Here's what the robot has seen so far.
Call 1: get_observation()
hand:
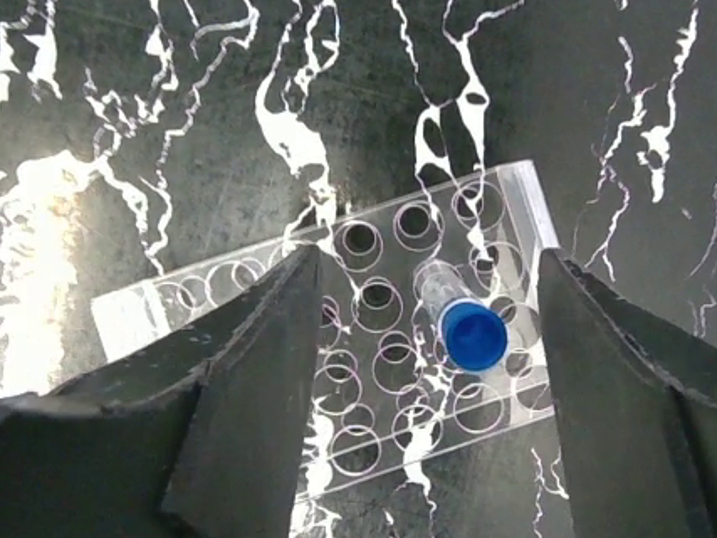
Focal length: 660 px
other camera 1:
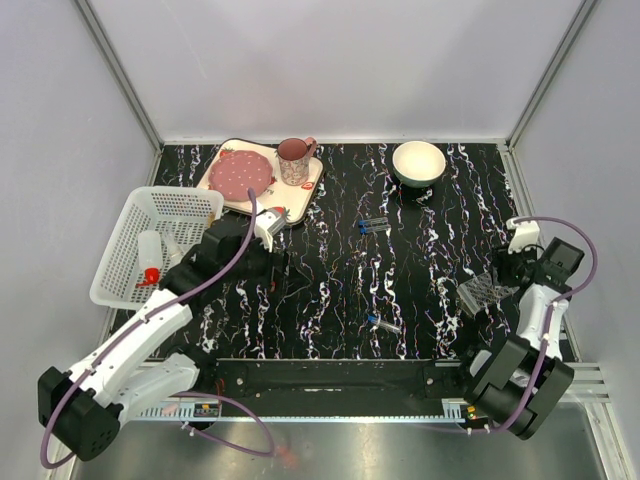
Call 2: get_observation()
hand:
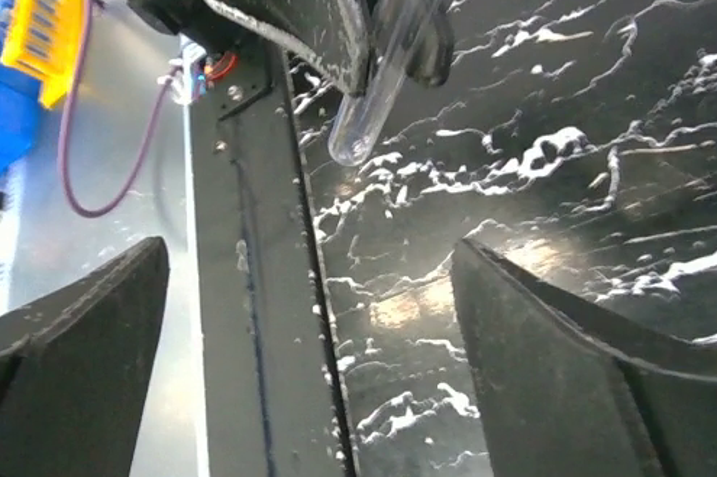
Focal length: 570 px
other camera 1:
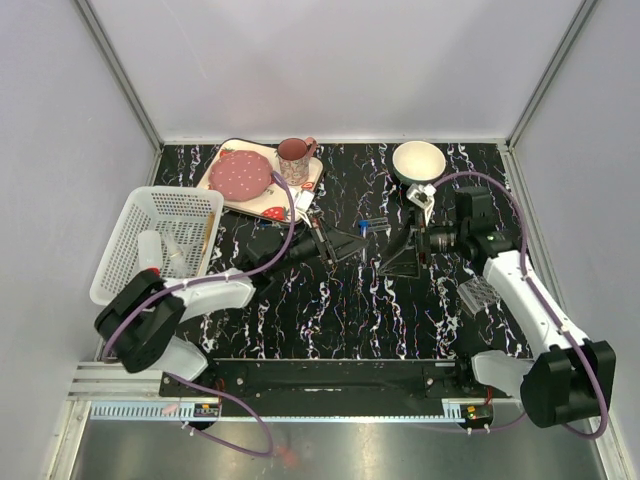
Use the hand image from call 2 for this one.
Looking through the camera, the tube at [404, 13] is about 11.7 centimetres away.
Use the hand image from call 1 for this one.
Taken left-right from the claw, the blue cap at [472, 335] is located 0.9 centimetres to the right.
